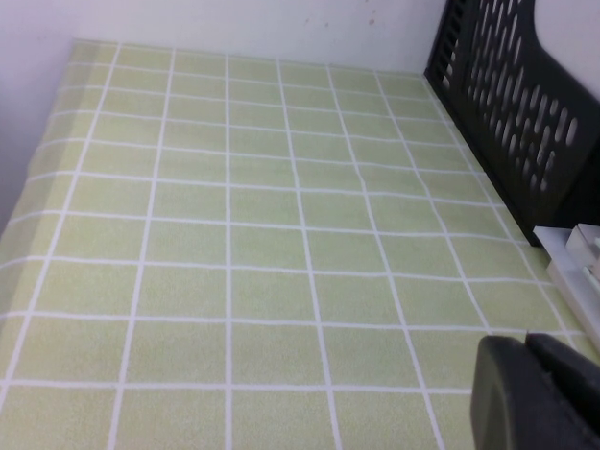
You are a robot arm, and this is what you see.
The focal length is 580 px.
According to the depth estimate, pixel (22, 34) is 55.3 centimeters from the camera.
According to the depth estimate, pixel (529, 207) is 41.4 centimeters from the camera.
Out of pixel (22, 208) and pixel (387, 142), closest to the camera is pixel (22, 208).
